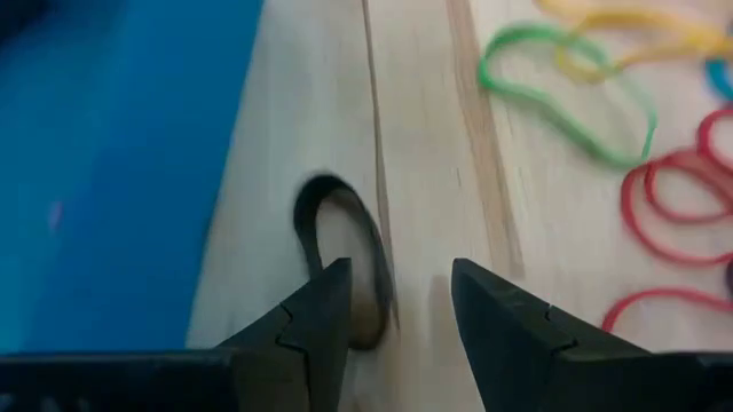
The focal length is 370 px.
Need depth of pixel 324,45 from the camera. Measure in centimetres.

16 centimetres

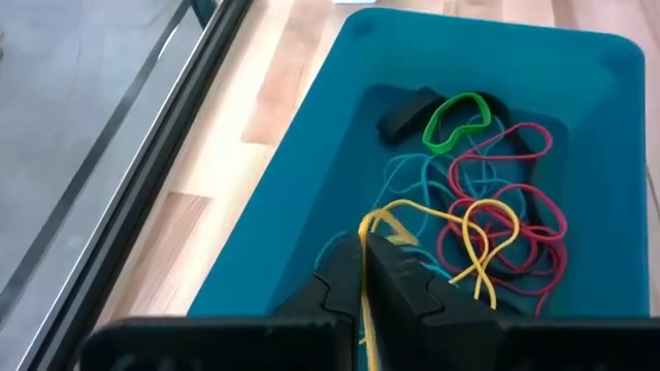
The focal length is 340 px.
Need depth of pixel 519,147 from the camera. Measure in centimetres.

24 centimetres

